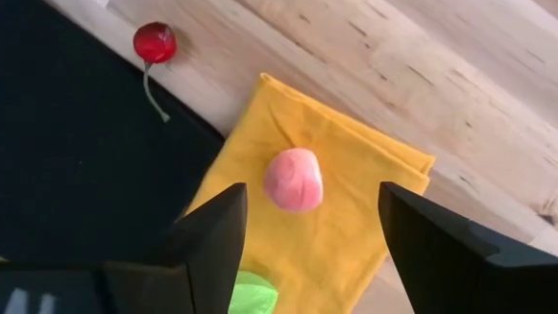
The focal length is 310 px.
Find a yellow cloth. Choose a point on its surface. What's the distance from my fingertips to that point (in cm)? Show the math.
Where the fingertips would meet: pixel (318, 194), depth ≈ 10.9 cm
Yellow cloth: pixel (316, 251), depth ≈ 19.0 cm
Forward = object depth - fingertip depth = 19.0 - 10.9 = 8.1 cm
Right of the fingertips ≈ 0.7 cm
Down from the fingertips ≈ 4.9 cm
Straight-line distance = sqrt(forward^2 + right^2 + down^2) = sqrt(8.1^2 + 0.7^2 + 4.9^2) = 9.5 cm
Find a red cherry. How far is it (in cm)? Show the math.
Pixel: (154, 40)
Edge pixels: (136, 52), (173, 34)
Size in the image = sqrt((173 - 136)^2 + (52 - 34)^2) = 41 px
Actual size ≈ 2.1 cm
Depth = focal length * actual size / size in the image = 310 * 2.1 / 41 = 15.9 cm
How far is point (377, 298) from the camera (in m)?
0.202
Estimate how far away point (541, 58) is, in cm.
17.0
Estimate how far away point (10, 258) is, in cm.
19.2
